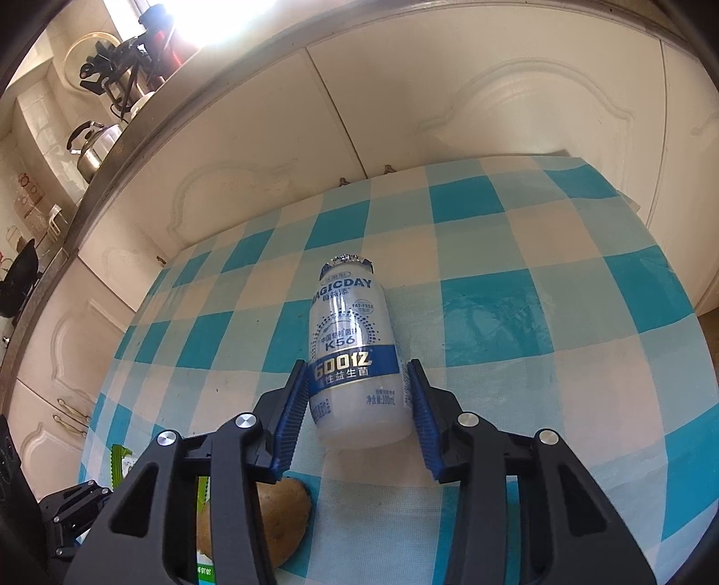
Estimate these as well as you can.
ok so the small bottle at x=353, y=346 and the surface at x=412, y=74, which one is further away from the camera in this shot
surface at x=412, y=74
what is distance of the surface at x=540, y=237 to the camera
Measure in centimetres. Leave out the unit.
15.2
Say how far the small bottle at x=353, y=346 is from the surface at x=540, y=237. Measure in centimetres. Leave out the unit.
14.3
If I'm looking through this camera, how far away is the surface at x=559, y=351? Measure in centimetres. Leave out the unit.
10.7
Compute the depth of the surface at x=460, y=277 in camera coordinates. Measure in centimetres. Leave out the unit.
15.8
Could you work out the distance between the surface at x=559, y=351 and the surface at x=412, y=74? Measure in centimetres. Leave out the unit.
24.6
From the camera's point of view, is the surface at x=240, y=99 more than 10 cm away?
Yes.
